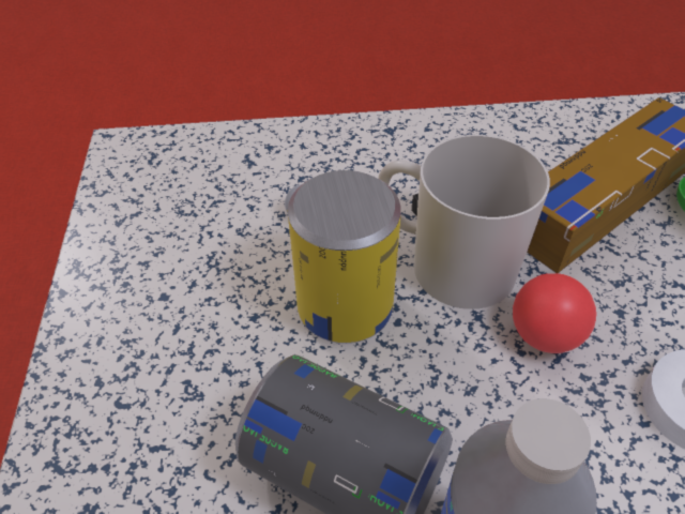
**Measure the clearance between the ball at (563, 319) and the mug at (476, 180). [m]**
Around 0.013 m.

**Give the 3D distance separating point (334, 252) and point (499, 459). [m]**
Around 0.169 m.

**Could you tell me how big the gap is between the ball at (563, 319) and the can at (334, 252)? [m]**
Around 0.086 m.

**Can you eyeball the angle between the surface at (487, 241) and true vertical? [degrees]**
Around 2°.

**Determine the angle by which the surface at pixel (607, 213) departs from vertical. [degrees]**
Around 1°.

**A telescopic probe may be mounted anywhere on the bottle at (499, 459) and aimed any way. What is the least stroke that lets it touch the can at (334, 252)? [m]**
Around 0.134 m.

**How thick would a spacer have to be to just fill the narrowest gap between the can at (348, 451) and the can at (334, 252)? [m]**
Around 0.043 m.

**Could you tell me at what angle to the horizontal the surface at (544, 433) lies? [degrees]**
Around 0°.

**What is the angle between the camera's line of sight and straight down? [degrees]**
Around 42°.

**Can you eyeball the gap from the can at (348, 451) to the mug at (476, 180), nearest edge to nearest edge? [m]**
Around 0.118 m.

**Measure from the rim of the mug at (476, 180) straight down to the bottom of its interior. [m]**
Around 0.095 m.

